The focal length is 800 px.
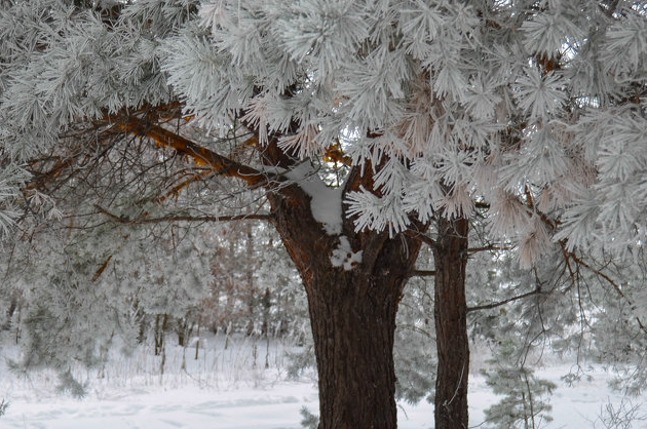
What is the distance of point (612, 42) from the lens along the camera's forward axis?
2439mm

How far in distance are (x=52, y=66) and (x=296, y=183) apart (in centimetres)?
295

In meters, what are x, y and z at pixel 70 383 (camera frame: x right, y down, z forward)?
(-2.98, 1.99, 9.33)

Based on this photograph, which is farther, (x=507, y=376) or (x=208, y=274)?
(x=208, y=274)

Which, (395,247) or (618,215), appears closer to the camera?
(618,215)

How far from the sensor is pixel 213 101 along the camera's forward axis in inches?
114

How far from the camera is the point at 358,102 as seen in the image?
2550mm

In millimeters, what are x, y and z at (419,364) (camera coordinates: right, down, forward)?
(1252, 1962, 10341)

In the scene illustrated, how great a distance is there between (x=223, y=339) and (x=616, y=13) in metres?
21.7

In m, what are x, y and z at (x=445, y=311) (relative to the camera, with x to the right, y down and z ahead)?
(0.93, 0.74, 6.06)

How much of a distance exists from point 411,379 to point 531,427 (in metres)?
1.94

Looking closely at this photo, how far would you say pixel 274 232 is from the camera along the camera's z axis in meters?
11.3

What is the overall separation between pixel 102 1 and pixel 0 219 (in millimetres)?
1300

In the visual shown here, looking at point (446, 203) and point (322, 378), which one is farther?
point (322, 378)

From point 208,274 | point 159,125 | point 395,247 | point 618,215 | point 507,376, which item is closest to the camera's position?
point 618,215

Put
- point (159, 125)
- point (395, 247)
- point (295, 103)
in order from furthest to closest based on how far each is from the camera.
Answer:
point (395, 247) → point (159, 125) → point (295, 103)

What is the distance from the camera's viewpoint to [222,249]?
17406 millimetres

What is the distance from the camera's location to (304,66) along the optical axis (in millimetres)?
2728

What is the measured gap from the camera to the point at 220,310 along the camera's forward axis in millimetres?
20981

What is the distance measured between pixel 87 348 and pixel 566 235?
758 cm

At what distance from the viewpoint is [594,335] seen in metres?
9.47

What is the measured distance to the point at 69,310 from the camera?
7.68 meters

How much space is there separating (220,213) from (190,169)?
44.3 inches
